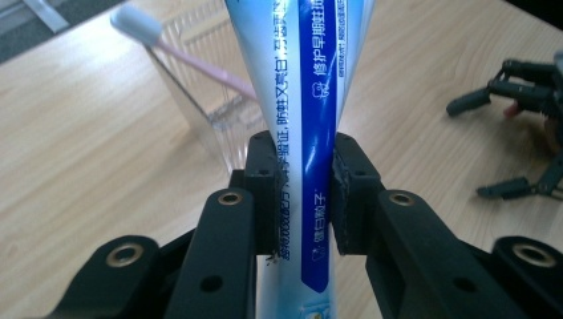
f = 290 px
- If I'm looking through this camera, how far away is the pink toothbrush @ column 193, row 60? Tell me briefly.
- Depth: 8.4 in.
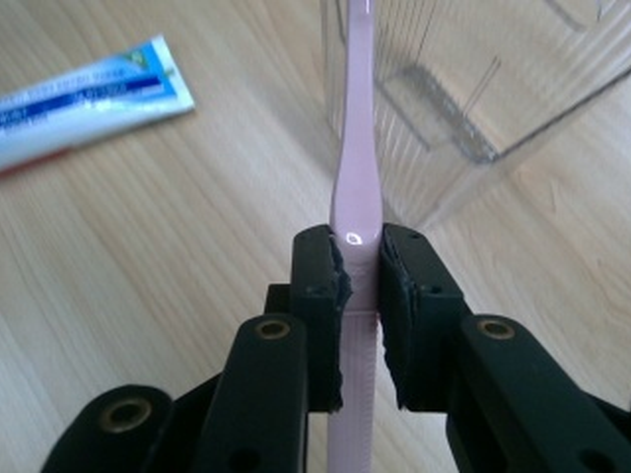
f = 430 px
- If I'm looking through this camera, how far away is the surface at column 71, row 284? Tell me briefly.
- Depth: 9.7 in.
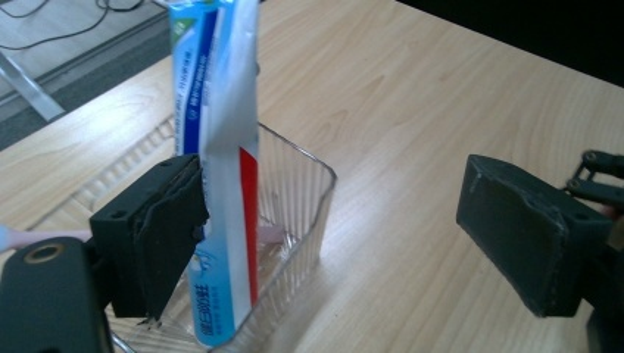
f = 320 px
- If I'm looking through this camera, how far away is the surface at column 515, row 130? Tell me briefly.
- Depth: 12.3 in.
